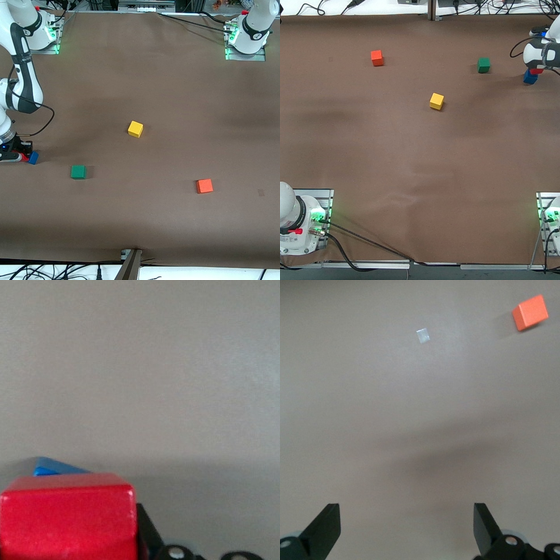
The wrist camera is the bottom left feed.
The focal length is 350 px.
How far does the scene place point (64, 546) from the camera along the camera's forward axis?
12.6 cm

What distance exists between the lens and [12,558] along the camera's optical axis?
0.406ft

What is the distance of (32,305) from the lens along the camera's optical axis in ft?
0.729

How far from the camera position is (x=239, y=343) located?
0.256 meters

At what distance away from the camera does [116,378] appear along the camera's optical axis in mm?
236

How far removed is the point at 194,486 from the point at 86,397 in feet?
0.319

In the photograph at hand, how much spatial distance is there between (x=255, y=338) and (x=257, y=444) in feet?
0.252

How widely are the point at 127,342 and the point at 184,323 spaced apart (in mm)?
43

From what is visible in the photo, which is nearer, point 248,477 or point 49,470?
point 49,470

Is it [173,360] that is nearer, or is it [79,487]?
[79,487]

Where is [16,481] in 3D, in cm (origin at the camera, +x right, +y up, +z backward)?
(-5.4, -2.7, -14.7)

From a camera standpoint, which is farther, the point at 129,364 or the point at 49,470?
the point at 129,364

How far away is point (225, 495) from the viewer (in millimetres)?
256

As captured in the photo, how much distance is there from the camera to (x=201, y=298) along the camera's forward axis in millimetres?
249

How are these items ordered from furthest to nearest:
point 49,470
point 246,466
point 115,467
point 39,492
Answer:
point 246,466
point 115,467
point 49,470
point 39,492

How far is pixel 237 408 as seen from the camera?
0.257 m

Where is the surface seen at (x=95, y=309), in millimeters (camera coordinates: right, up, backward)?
(-31, 76, -232)

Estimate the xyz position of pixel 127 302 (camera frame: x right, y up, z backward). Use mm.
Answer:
(-9, 82, -237)

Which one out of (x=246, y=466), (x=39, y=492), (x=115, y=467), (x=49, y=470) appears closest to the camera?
(x=39, y=492)

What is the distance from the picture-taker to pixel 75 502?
126 millimetres

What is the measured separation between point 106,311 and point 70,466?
0.355 feet

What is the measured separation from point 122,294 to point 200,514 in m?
0.162

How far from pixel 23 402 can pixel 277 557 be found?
0.210 metres
